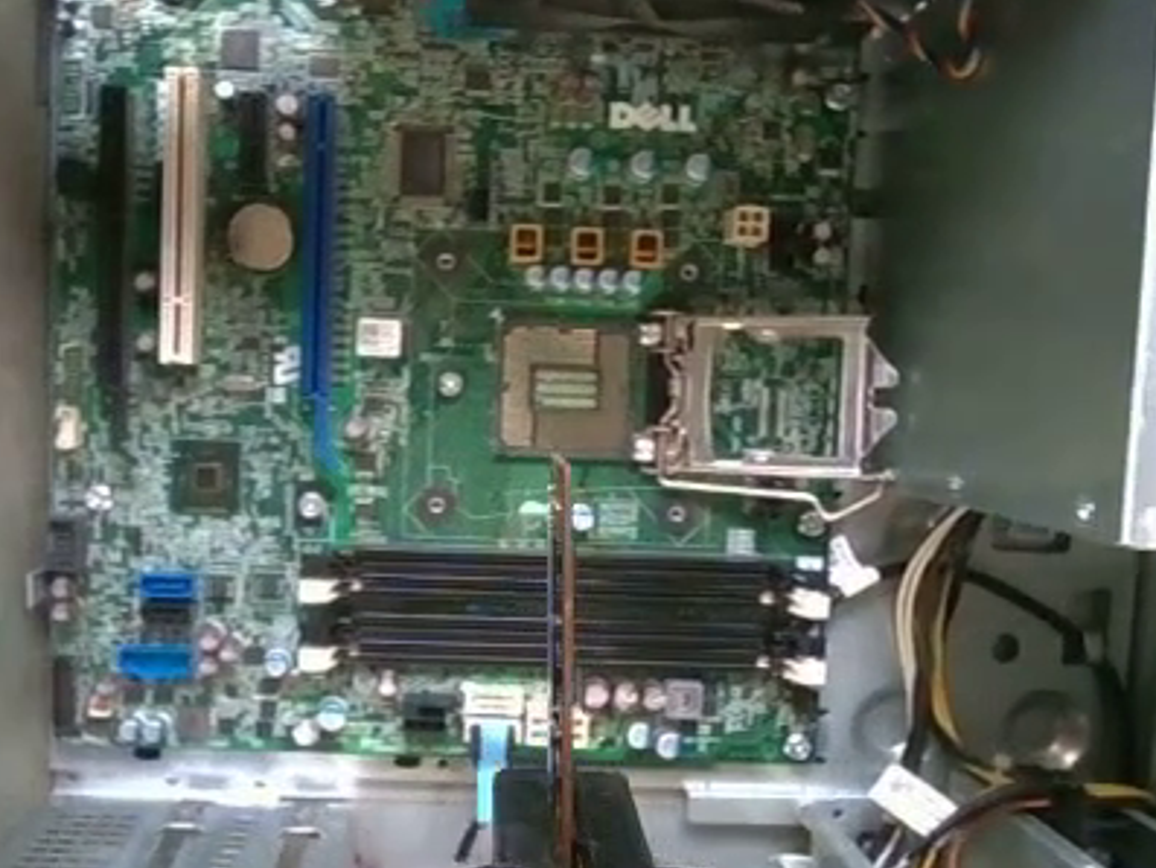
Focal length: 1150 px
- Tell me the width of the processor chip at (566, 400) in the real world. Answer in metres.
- 0.040 m.
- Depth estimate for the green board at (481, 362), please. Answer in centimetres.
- 35.8 cm.
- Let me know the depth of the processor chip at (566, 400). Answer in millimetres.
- 359 mm.
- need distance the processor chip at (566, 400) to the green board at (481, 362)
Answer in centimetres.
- 2.9 cm.
